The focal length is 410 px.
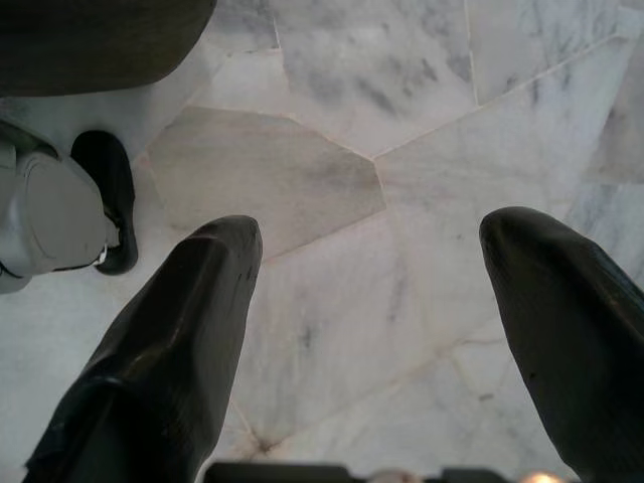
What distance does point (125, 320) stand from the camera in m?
0.060

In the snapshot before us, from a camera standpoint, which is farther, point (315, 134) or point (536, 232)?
point (315, 134)

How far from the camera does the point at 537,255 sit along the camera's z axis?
7.6cm

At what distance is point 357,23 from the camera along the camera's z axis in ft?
1.966

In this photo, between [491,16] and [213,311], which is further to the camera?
[491,16]

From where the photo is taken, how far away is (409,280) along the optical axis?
711mm

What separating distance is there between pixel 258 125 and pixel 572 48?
0.568m

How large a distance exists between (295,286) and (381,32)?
410 millimetres

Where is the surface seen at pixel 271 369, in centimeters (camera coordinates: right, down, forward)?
(-8.1, 22.1, 67.0)

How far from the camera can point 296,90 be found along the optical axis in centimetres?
59.6

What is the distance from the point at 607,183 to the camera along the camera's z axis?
80.0 cm

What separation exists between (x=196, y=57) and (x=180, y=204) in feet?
0.663

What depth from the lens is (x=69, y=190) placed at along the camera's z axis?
292 mm

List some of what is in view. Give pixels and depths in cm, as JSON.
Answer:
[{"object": "white marble floor", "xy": [404, 131], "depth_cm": 65.3}]

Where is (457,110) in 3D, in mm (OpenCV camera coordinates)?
(226, -206, 671)

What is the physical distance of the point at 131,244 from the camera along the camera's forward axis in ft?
1.871

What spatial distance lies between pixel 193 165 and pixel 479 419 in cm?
74.0

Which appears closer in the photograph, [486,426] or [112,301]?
[112,301]
